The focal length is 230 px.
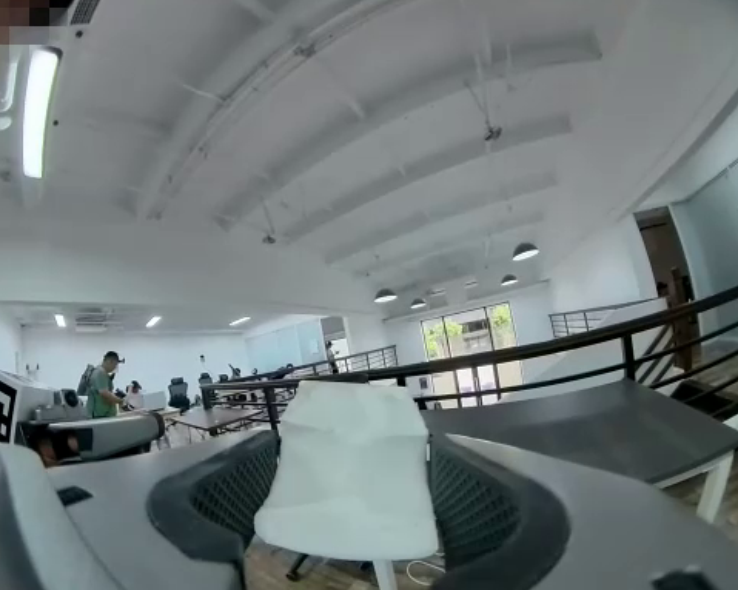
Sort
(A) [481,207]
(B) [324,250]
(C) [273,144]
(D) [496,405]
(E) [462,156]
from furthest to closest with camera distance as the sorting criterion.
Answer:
(B) [324,250] > (A) [481,207] > (E) [462,156] > (C) [273,144] > (D) [496,405]

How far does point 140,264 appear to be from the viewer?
2.470 meters

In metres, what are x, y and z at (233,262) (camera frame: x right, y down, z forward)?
(-2.451, -0.638, 3.869)

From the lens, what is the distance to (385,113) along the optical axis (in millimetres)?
2388

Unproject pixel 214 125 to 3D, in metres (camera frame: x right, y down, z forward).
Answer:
(-1.411, -1.659, 1.727)

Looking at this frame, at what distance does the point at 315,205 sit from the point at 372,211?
3.835ft

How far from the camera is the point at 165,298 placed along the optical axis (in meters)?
2.721

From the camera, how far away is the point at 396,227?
5.387m

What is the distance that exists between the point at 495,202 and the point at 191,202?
5499 millimetres

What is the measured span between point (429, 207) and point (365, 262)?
7.884 feet

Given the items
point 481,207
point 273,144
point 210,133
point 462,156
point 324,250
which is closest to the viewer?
point 210,133

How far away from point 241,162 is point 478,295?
6.964 meters

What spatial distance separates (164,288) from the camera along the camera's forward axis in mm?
2727

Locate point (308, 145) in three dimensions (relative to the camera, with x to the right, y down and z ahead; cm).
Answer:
(-74.9, -196.8, 276.5)

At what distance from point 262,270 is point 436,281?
5.244m

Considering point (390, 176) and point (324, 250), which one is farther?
point (324, 250)

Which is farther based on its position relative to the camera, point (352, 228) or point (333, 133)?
point (352, 228)

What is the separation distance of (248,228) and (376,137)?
2.899 metres

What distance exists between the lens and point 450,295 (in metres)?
7.197

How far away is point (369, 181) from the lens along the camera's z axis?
3.857 meters

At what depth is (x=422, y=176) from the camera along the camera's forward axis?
145.14 inches

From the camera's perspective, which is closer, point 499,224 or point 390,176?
point 390,176

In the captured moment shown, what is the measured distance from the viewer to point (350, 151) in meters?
3.100
